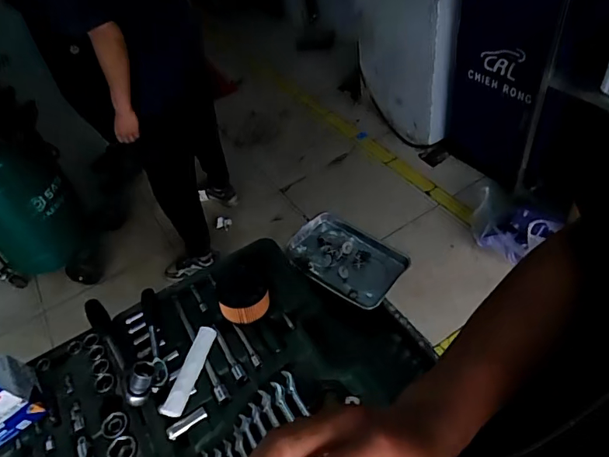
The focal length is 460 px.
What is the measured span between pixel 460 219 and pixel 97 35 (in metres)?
1.522

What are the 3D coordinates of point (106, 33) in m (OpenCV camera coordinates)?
(-0.521, -0.512, 1.227)

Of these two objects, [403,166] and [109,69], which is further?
[403,166]

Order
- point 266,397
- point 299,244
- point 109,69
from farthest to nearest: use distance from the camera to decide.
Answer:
point 109,69
point 299,244
point 266,397

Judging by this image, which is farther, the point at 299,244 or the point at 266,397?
the point at 299,244

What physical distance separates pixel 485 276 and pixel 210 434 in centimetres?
135.7

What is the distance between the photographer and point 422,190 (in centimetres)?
226.2

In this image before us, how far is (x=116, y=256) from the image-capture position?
84.39 inches

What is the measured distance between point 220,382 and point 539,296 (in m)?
0.512

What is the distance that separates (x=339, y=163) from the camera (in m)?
2.526

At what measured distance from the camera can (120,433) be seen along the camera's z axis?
0.708m

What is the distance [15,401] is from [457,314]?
139.8 centimetres

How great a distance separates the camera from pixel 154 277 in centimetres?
215.3

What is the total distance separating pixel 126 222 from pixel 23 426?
163.5 cm

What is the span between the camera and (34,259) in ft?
6.473

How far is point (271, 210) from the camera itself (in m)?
2.398

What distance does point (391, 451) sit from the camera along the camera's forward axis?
283 millimetres

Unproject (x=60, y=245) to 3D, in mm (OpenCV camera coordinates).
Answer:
(-1047, 72, 2006)

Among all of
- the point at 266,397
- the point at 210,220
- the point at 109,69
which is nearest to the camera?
the point at 266,397

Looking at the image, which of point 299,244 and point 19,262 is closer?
point 299,244

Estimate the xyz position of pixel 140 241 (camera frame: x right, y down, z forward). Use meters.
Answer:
(-0.785, 0.061, 2.231)

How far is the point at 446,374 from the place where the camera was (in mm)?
380
